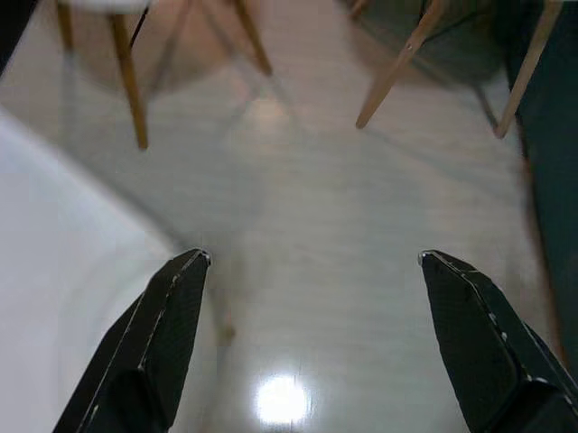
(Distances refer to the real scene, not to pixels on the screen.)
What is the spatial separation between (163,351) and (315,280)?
74.9 cm

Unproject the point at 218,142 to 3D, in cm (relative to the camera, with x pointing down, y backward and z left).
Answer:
(-18.4, -92.7, 18.7)

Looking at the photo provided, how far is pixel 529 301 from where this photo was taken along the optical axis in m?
0.804

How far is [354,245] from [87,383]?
794mm

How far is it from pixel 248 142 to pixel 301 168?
151 millimetres

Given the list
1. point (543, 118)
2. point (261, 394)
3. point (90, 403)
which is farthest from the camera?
point (543, 118)

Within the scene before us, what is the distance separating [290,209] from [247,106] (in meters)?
0.322

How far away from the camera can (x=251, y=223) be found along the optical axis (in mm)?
848

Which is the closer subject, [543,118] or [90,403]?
[90,403]

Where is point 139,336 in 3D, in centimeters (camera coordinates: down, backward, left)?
(2.4, -7.2, 3.0)

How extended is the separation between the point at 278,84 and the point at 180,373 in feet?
3.380

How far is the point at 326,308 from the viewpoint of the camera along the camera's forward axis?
2.609 ft

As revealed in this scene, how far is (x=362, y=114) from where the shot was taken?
96.9 cm

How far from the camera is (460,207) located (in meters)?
0.883

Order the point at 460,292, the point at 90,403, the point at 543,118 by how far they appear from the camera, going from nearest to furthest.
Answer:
the point at 90,403 < the point at 460,292 < the point at 543,118

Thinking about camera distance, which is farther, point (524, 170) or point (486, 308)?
point (524, 170)

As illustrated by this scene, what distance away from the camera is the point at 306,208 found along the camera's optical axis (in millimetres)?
868

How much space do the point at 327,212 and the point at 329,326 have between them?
25.6 centimetres

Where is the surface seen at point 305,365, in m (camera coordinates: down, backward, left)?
(0.307, -0.752, -0.026)

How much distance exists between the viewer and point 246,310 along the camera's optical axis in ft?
2.581

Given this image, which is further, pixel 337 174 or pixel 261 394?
pixel 337 174

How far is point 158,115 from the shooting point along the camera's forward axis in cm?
92.9

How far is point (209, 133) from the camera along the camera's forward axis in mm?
931
